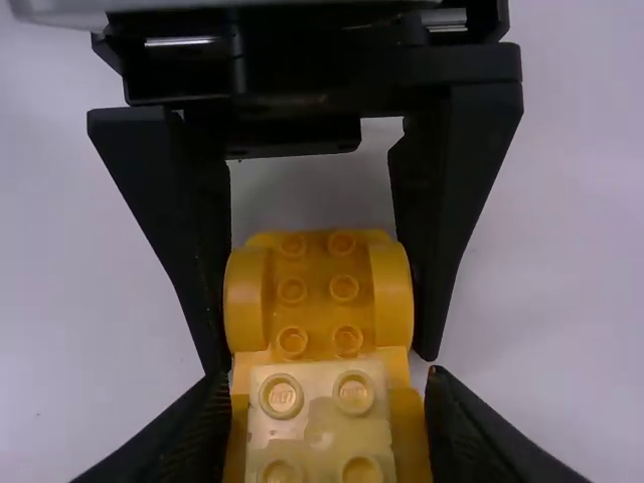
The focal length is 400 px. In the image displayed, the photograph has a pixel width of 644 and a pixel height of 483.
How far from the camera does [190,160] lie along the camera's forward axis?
94 mm

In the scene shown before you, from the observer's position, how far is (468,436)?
0.076 metres

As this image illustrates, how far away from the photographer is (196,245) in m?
0.098

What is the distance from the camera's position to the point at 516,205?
0.528 feet

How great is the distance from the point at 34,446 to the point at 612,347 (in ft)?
0.625

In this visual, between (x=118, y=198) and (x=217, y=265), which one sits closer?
(x=217, y=265)

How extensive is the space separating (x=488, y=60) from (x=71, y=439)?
6.29 inches

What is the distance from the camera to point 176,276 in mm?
101

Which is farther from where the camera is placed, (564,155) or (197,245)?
(564,155)

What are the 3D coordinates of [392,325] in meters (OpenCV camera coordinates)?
(0.019, 0.022, 0.109)

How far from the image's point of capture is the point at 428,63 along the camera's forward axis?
8.7 cm

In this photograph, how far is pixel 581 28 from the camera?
0.713 ft

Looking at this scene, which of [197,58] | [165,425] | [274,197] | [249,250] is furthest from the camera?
[274,197]

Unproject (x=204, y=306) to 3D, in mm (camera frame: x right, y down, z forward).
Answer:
(-31, 16, 105)

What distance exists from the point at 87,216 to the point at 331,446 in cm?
14.1

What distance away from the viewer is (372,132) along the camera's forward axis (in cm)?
18.4

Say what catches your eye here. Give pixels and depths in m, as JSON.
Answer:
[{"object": "pale brick", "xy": [319, 423], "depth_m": 0.091}]
